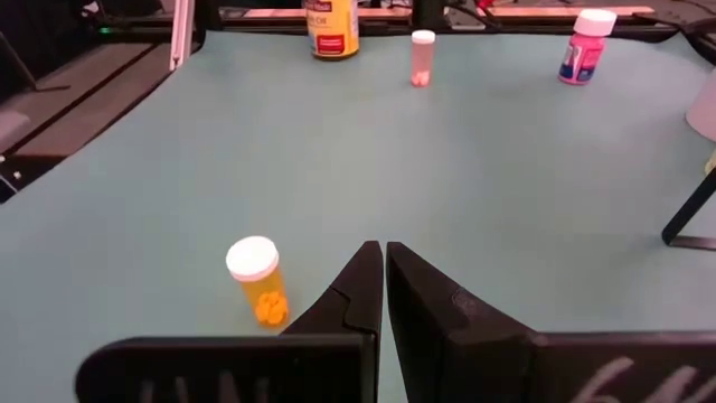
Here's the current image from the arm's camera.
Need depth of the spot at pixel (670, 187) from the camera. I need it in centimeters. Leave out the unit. 30.8
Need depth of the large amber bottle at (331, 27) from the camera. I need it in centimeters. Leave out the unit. 50.8
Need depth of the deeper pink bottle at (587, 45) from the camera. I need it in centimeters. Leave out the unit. 42.8
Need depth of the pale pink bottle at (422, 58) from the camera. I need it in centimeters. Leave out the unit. 44.8
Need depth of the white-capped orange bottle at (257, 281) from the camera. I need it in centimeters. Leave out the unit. 19.5
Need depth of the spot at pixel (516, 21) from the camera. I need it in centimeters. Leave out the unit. 59.9
